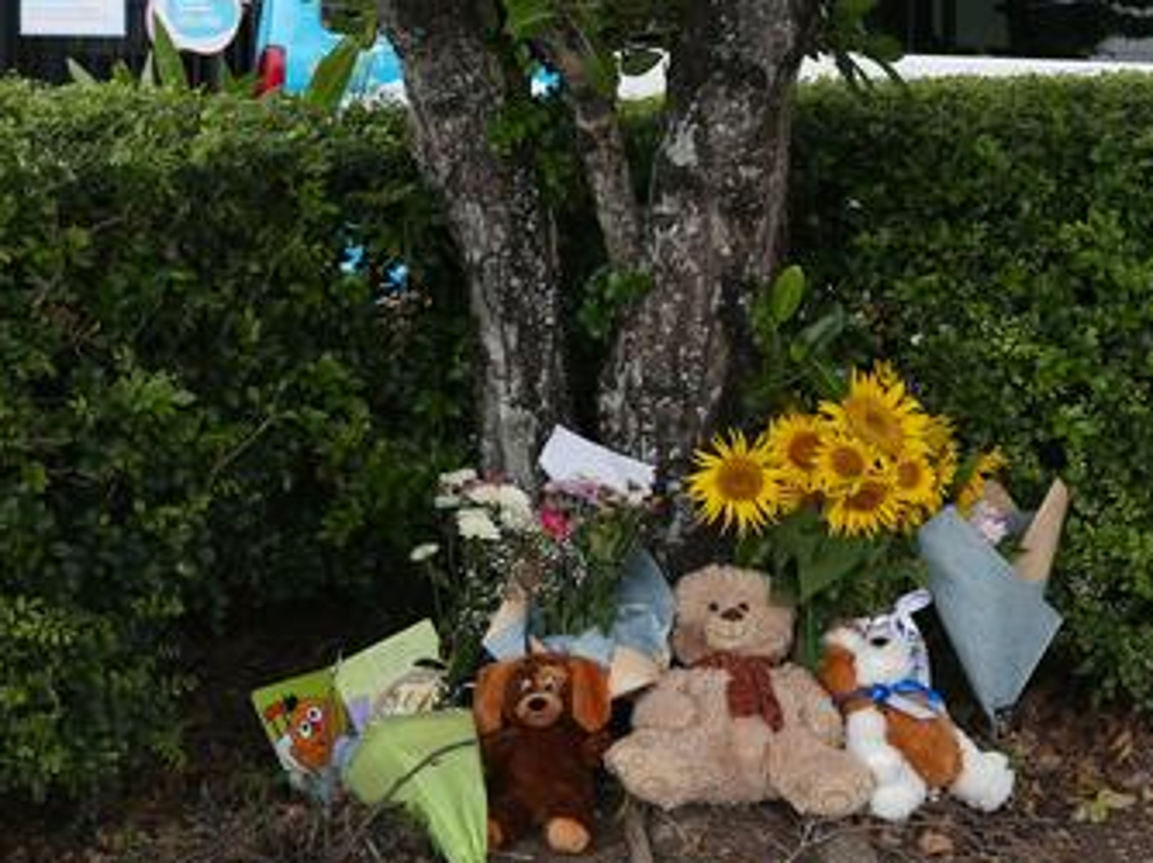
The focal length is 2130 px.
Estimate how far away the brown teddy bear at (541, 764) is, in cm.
392.6
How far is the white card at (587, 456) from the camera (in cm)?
413.1
